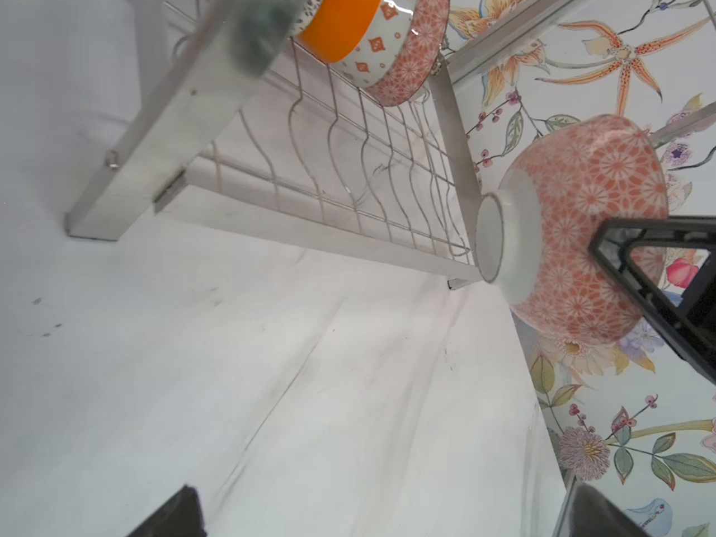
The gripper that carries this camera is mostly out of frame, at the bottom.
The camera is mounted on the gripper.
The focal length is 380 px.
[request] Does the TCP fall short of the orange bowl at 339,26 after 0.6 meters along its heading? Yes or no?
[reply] no
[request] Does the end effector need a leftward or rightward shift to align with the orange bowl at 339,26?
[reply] left
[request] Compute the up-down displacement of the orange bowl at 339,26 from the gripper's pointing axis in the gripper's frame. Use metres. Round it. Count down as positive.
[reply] -0.13
